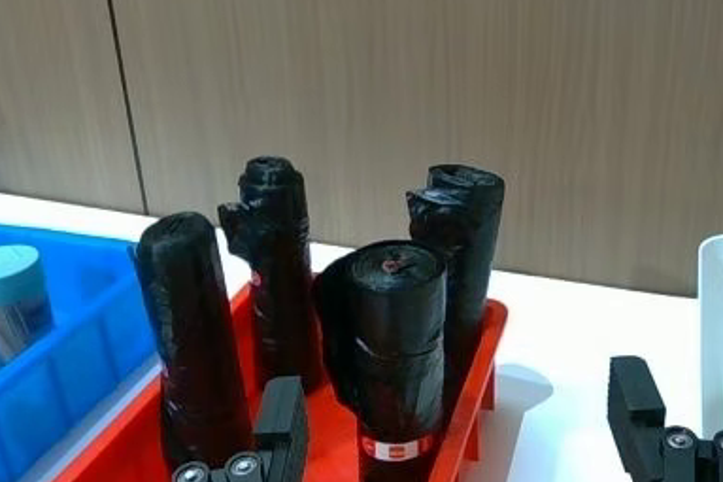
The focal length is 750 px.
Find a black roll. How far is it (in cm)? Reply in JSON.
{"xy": [202, 405], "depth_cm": 38.4}
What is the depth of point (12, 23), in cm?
72.7
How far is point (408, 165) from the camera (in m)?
0.65
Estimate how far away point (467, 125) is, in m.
0.62
